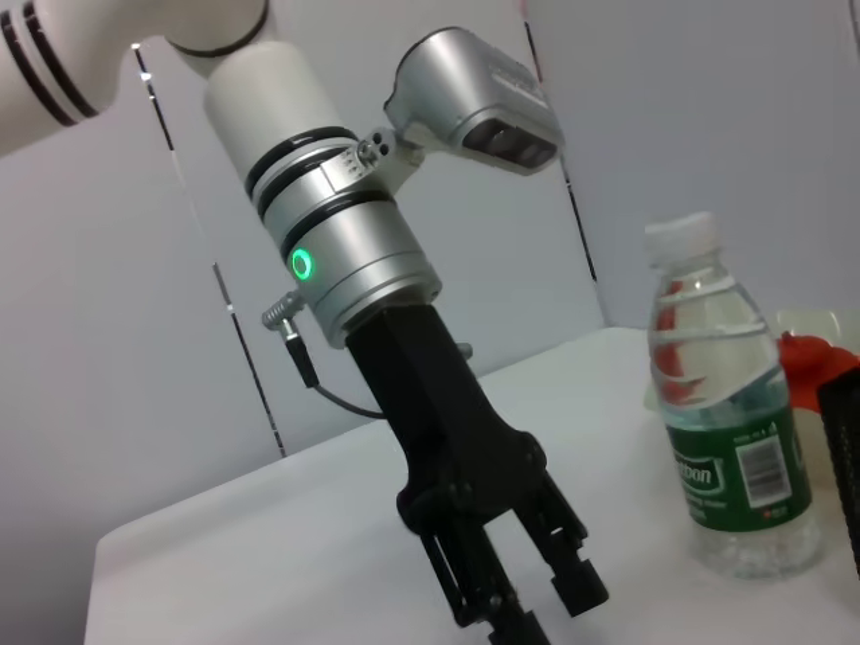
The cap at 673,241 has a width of 0.7 in.
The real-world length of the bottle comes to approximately 7.0 in.
